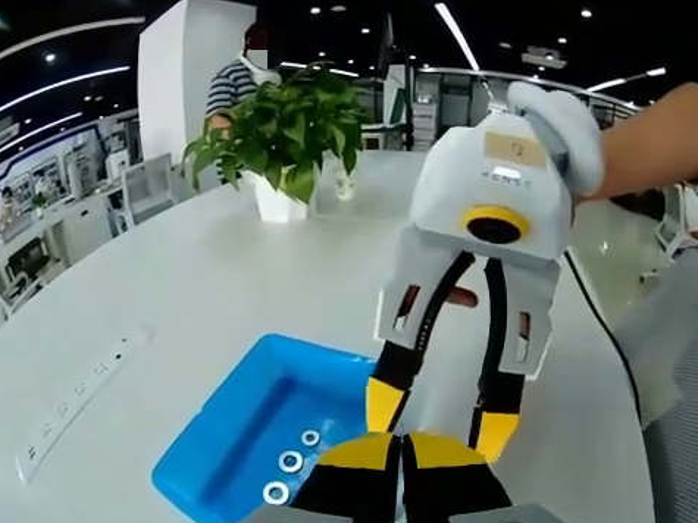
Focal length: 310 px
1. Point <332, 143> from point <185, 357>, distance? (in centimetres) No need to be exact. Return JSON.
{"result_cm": 45}
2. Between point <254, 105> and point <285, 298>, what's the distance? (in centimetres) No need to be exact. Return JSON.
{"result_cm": 40}
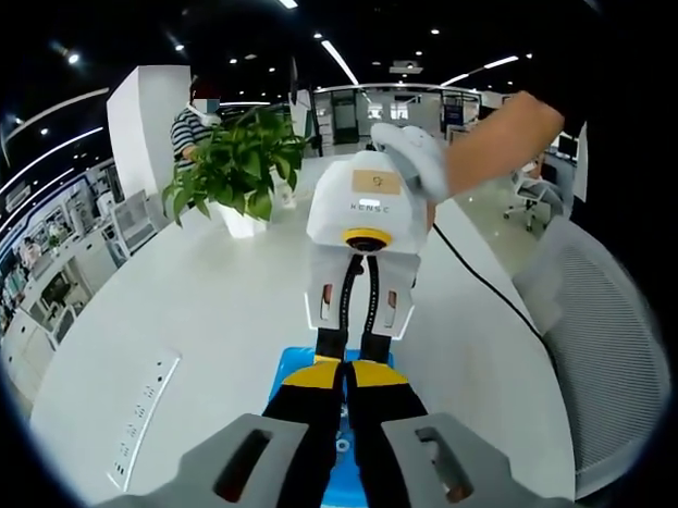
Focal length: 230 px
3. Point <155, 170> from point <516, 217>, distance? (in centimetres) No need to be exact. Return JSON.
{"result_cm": 445}
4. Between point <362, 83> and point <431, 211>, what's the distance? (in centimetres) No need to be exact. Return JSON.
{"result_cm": 649}
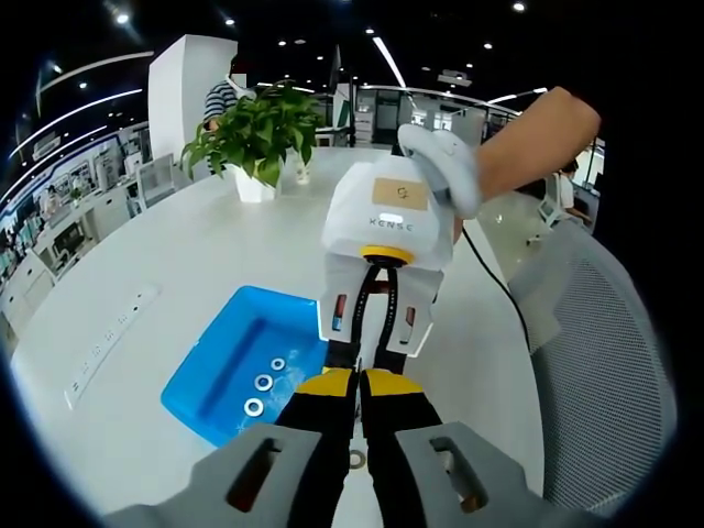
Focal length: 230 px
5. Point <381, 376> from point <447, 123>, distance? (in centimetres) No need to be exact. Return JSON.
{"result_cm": 644}
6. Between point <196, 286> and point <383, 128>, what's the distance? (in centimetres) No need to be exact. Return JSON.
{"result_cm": 632}
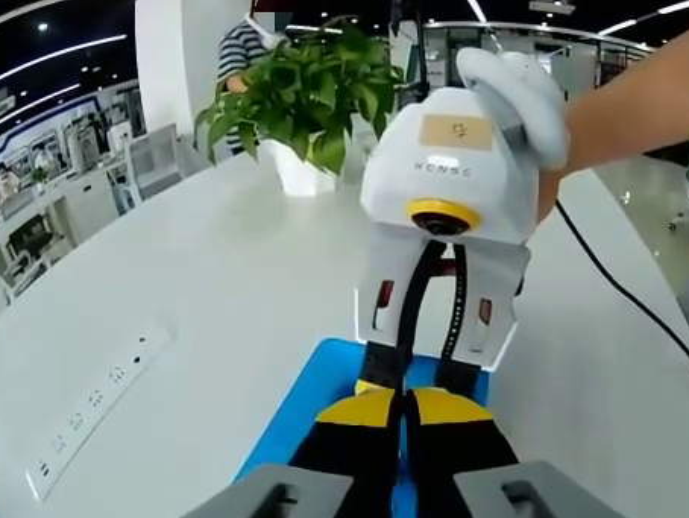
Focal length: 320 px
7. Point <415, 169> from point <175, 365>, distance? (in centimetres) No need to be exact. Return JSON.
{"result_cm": 31}
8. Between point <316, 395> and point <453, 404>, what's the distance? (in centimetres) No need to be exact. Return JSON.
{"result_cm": 15}
